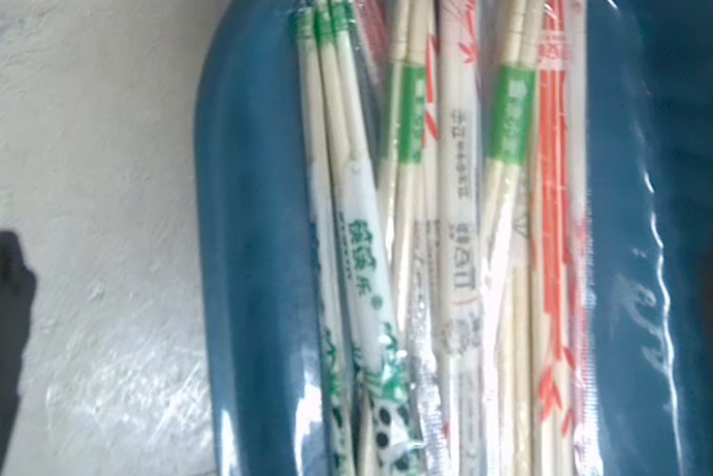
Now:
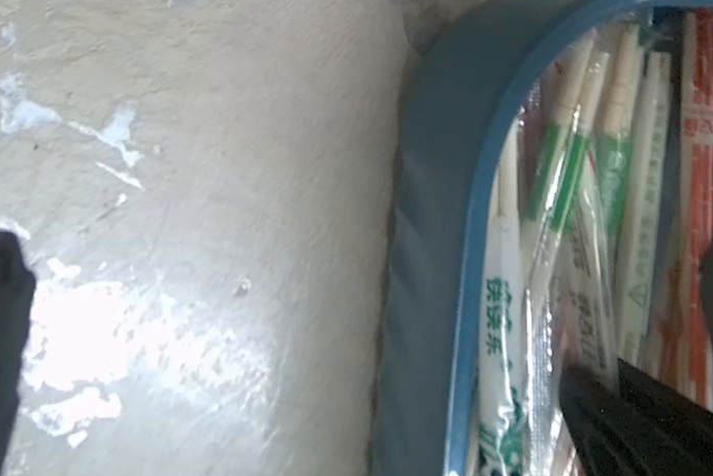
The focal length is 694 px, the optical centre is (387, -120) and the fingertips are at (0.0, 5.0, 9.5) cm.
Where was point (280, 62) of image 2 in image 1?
[96, 76]
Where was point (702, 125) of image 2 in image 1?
[546, 45]
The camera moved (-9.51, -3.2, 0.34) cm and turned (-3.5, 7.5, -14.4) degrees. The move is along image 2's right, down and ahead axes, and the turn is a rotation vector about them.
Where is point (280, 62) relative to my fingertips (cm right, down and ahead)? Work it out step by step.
Same point in image 1: (96, 76)
Lens distortion: small
With the camera's turn undone = (96, 76) rotated by (3.5, -7.5, 14.4) degrees = (-50, -51)
Disparity in x = -50 - 280 = -330 px
Pixels from centre = -50 - 387 = -437 px
Depth = (focal length * move right - pixels from centre * move ahead) / disparity = (694 * (-9.51) - (-437) * 0.34) / (-330) = (-6599.94 - (-148.58)) / (-330) = -6451.36 / (-330) = 19.5 cm
Right of the camera ~ -3.0 cm
Down from the camera ~ 4.8 cm
Offset = (right, down, depth) - fingertips = (-3.0, 4.8, 19.5) - (0.0, 5.0, 9.5) = (-3.0, -0.2, 10.0) cm
Between the fingers? no
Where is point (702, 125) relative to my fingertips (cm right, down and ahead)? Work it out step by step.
Same point in image 1: (546, 45)
Lens distortion: small
With the camera's turn undone = (546, 45) rotated by (3.5, -7.5, 14.4) degrees = (413, 21)
Disparity in x = 413 - 702 = -289 px
Pixels from centre = 413 - 387 = 26 px
Depth = (focal length * move right - pixels from centre * move ahead) / disparity = (694 * (-9.51) - 26 * 0.34) / (-289) = (-6599.94 - 8.84) / (-289) = -6608.78 / (-289) = 22.9 cm
Right of the camera ~ 10.4 cm
Down from the camera ~ 7.6 cm
Offset = (right, down, depth) - fingertips = (10.4, 7.6, 22.9) - (0.0, 5.0, 9.5) = (10.4, 2.6, 13.4) cm
Between the fingers? no
